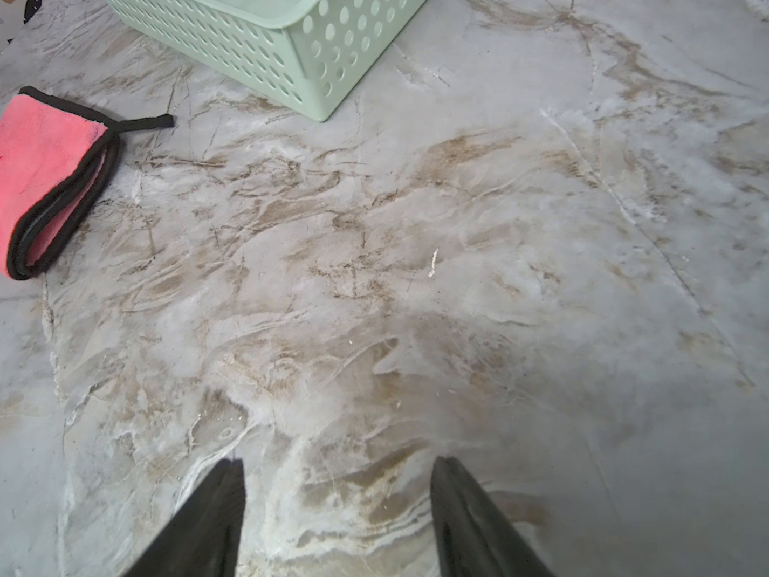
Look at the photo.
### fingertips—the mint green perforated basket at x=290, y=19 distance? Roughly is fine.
21 cm

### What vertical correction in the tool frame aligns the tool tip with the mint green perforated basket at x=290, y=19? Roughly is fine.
Up 11 cm

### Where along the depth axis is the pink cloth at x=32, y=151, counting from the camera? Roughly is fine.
33 cm

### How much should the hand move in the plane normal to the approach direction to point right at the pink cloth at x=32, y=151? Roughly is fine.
Left 28 cm, then up 3 cm

